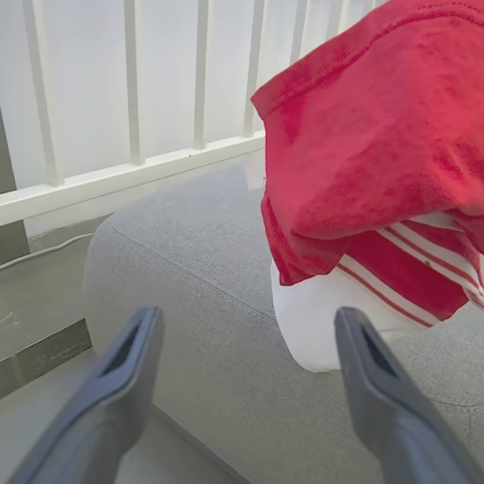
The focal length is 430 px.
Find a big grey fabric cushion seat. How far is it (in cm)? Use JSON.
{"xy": [177, 250], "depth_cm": 50.7}
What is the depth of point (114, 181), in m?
0.87
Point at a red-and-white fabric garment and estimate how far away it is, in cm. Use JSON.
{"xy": [420, 157], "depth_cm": 16.4}
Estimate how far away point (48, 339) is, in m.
0.73
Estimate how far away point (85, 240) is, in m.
1.01
